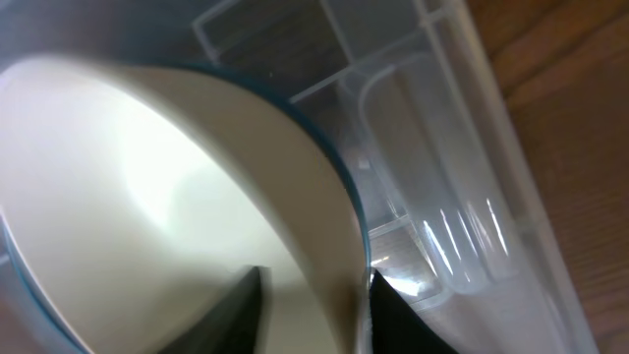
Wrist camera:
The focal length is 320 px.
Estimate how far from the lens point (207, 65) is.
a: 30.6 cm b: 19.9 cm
b
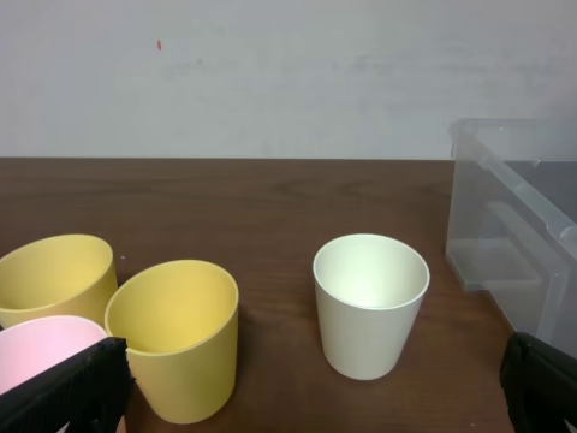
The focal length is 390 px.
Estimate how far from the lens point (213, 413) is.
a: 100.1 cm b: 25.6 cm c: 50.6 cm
b
